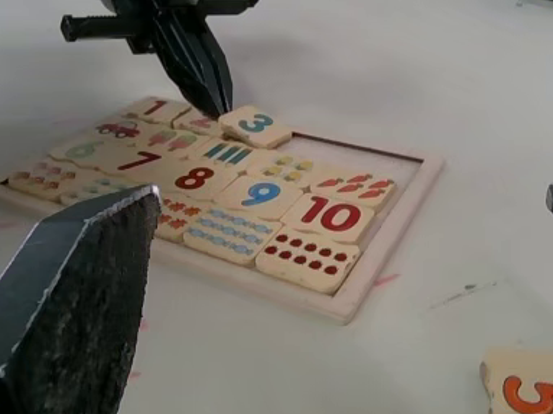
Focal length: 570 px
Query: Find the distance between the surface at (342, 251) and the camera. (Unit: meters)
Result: About 0.224 meters
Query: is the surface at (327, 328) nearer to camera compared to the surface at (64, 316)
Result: No
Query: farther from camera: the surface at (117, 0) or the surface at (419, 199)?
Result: The surface at (117, 0)
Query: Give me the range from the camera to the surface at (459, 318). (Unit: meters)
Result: About 0.198 meters
